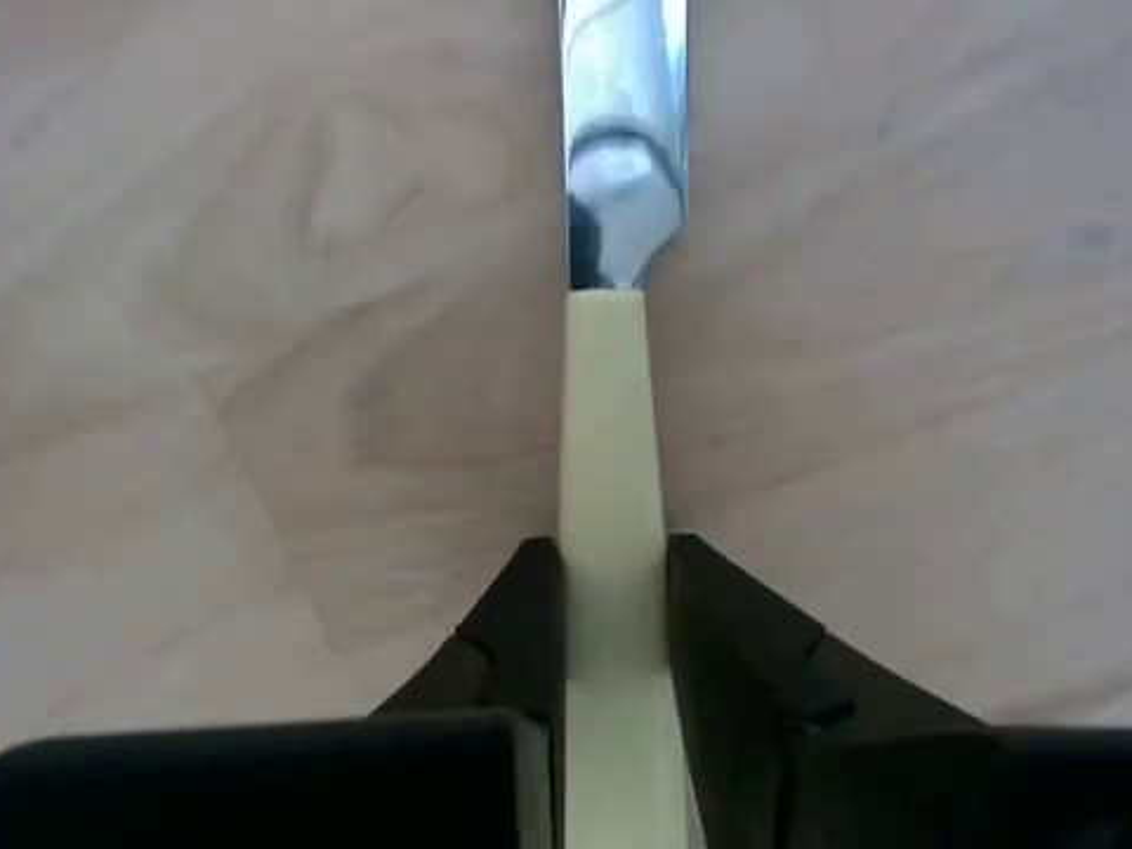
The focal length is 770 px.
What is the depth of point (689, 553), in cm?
9.9
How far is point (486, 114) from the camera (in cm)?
10.5
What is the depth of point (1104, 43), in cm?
10.1
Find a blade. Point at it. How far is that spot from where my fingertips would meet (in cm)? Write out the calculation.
Where the fingertips would meet: pixel (615, 565), depth ≈ 11.0 cm
Blade: pixel (623, 95), depth ≈ 10.0 cm
Ahead = object depth - fingertip depth = 10.0 - 11.0 = -1.0 cm
Right of the fingertips ≈ 0.0 cm
Down from the fingertips ≈ -6.3 cm
Straight-line distance = √(ahead² + right² + down²) = √((-1.0)² + 0.0² + (-6.3)²) = 6.4 cm
